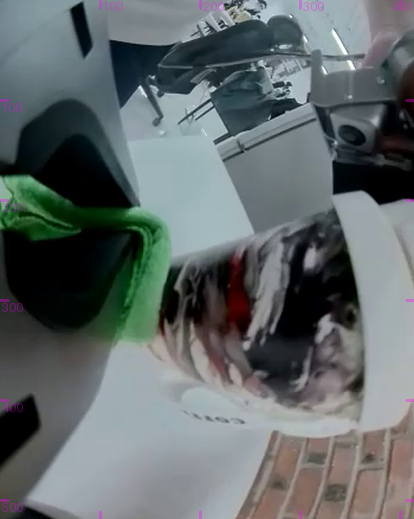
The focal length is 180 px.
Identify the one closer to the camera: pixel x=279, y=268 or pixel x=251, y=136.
pixel x=279, y=268
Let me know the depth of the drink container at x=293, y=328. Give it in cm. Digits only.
5.1
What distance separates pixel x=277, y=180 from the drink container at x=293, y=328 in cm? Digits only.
65.9
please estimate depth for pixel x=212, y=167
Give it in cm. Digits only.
29.5
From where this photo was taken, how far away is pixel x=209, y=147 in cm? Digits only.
29.7
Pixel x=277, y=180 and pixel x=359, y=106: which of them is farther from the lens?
pixel x=277, y=180
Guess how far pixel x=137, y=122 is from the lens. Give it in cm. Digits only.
102.0
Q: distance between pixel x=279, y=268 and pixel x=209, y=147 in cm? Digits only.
32.0
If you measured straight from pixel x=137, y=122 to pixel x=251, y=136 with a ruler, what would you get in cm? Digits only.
98.2
